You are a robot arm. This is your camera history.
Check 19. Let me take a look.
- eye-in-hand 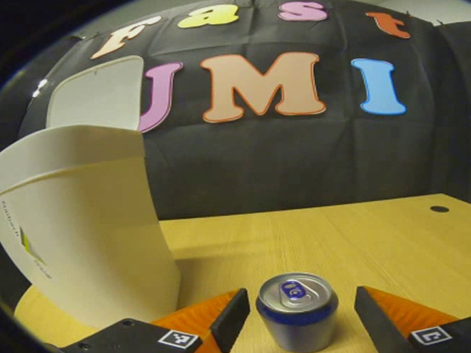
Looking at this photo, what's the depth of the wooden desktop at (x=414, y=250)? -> 29.5 centimetres
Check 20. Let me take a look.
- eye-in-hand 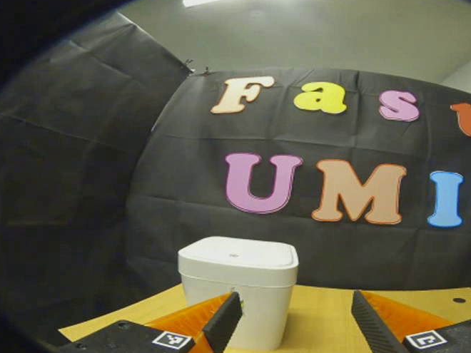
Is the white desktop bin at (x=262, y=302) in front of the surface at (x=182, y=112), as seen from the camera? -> Yes
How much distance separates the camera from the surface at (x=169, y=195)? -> 98.6 centimetres
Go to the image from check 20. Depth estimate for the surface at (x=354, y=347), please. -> 31.3 centimetres
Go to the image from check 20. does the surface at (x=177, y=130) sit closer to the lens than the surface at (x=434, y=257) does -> No
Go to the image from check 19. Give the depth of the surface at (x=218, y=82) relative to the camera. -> 61.9 centimetres
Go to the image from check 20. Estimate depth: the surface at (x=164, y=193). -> 99.4 centimetres
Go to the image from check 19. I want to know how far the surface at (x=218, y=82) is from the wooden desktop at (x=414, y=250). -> 68.5 centimetres
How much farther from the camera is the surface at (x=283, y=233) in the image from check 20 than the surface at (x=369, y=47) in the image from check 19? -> 27.8 centimetres
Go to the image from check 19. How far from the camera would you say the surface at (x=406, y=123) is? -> 55.5 centimetres
